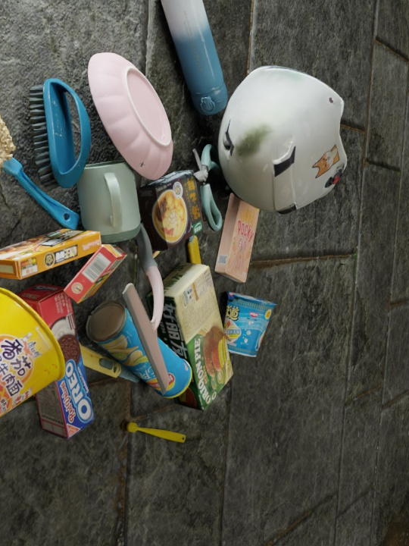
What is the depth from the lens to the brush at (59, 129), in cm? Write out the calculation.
Opposite edges: (56, 78), (66, 188)
Actual span across the view: about 13.9 cm
Span in pixels = sqrt((66 - 56)^2 + (188 - 78)^2) = 110 px
Focal length: about 690 px
Depth = focal length * actual span / span in pixels = 690 * 13.9 / 110 = 87.2 cm
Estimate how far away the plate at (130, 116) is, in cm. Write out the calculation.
Opposite edges: (99, 53), (162, 176)
Actual span across the view: about 19.4 cm
Span in pixels = sqrt((162 - 99)^2 + (176 - 53)^2) = 138 px
Depth = focal length * actual span / span in pixels = 690 * 19.4 / 138 = 97.0 cm
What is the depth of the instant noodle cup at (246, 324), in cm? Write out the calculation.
Opposite edges: (252, 296), (239, 354)
Actual span across the view: about 11.4 cm
Span in pixels = sqrt((252 - 239)^2 + (354 - 296)^2) = 59 px
Depth = focal length * actual span / span in pixels = 690 * 11.4 / 59 = 133.3 cm
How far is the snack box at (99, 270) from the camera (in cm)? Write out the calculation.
Opposite edges: (117, 247), (72, 299)
Actual span across the view: about 9.3 cm
Span in pixels = sqrt((117 - 72)^2 + (299 - 247)^2) = 69 px
Depth = focal length * actual span / span in pixels = 690 * 9.3 / 69 = 93.0 cm
